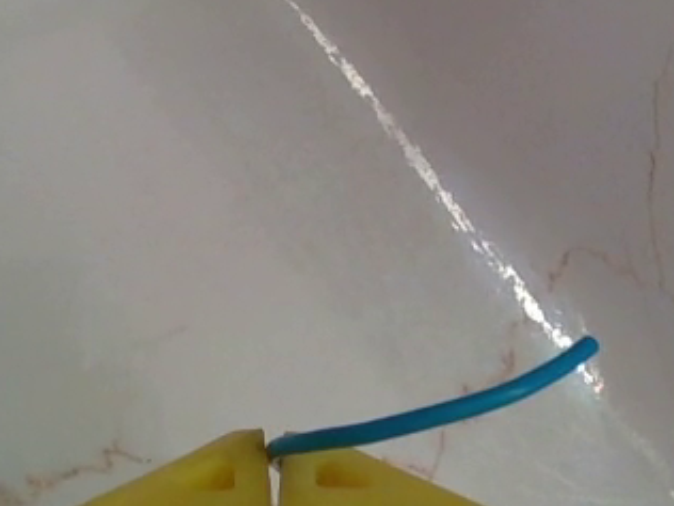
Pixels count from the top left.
What's the depth to pixel (653, 220) (centimeters)? Number only.
Answer: 19.4
From the camera, how far is pixel (94, 75) (centimeters)? Number only.
Answer: 14.9
Find the depth of pixel (333, 169). [centimeters] Number only.
Answer: 16.5
What's the distance from my viewpoint to pixel (212, 436) (centimeters)? Number only.
Answer: 15.2
Pixel (489, 278) closer than 10 cm to the lens?
Answer: no
In this picture, how far from the camera is pixel (382, 327) (centimeters)? Number only.
Answer: 16.7
what depth is pixel (210, 306) at
[centimeters] Number only.
Answer: 15.4
